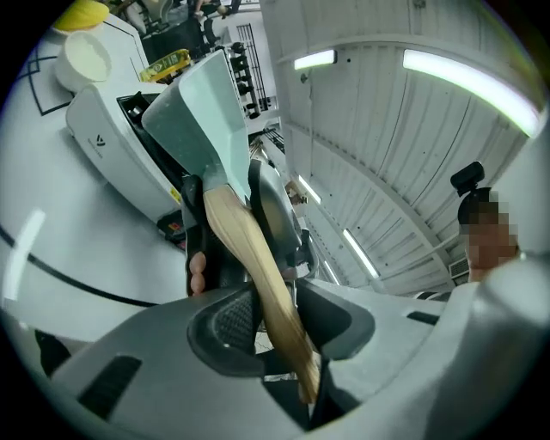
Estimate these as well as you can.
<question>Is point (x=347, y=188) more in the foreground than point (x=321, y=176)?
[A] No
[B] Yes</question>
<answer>B</answer>
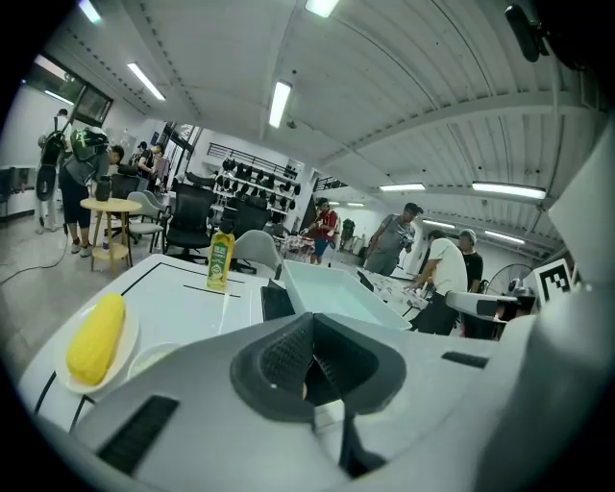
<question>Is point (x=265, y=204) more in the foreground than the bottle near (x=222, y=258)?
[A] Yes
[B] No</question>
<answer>B</answer>
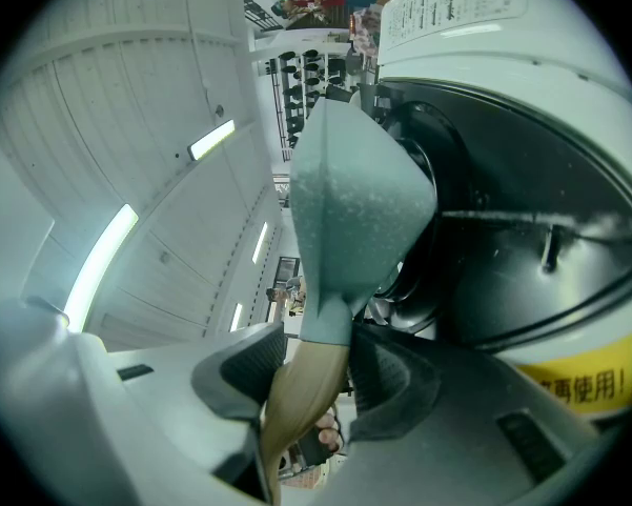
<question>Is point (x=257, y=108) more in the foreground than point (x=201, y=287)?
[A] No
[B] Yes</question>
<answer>A</answer>
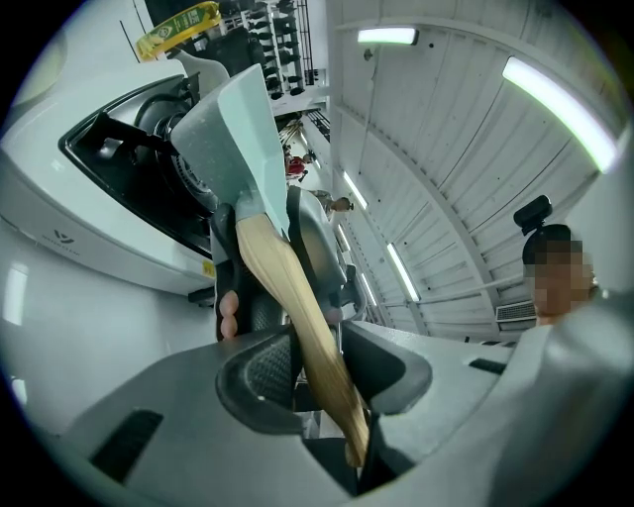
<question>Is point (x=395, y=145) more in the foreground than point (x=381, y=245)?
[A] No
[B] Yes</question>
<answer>B</answer>
